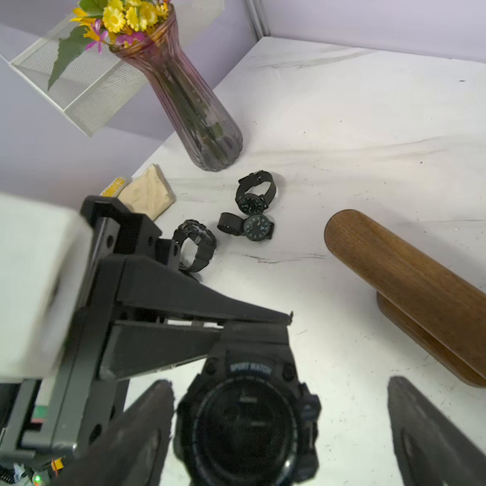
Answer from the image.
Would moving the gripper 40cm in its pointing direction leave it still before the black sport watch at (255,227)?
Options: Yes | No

No

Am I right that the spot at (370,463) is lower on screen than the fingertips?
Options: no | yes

yes

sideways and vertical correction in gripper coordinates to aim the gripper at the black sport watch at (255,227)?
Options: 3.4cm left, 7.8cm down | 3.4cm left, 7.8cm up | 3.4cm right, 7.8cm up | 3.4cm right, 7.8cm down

3.4cm left, 7.8cm down

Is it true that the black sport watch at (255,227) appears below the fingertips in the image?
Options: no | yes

no

